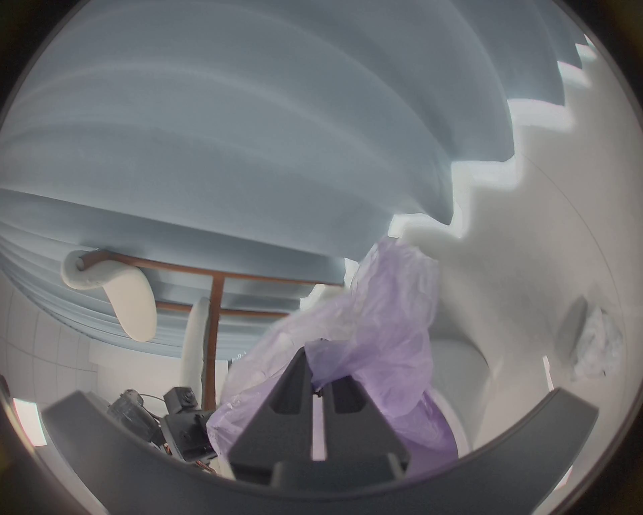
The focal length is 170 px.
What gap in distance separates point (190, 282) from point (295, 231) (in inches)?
16.46

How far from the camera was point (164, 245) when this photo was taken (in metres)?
0.285

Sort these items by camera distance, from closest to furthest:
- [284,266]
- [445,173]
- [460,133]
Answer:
[460,133] < [445,173] < [284,266]

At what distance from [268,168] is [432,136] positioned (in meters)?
0.278

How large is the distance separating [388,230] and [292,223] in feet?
0.767

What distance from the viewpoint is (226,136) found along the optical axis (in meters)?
0.199

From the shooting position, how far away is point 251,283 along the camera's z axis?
542 millimetres

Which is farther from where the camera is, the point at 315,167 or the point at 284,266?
the point at 284,266

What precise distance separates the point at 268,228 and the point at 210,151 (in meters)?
0.153

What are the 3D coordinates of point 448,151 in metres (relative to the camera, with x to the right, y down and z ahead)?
(0.244, -0.202, 0.250)

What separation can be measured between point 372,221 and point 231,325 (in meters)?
0.736

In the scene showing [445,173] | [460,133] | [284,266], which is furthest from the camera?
[284,266]

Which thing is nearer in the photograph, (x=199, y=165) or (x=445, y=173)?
(x=199, y=165)

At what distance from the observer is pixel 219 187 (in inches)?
8.99

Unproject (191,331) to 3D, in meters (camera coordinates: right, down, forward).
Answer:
(-0.253, 0.143, 0.275)

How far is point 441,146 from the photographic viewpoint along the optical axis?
0.243m

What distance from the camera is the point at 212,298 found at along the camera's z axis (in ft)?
1.258

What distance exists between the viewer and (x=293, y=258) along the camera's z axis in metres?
0.431

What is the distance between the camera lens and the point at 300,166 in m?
0.261

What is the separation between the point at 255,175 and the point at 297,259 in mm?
238

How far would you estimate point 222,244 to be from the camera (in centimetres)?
34.2

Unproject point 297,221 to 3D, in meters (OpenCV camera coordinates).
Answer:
(-0.041, -0.065, 0.305)

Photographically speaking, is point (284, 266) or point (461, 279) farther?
point (284, 266)
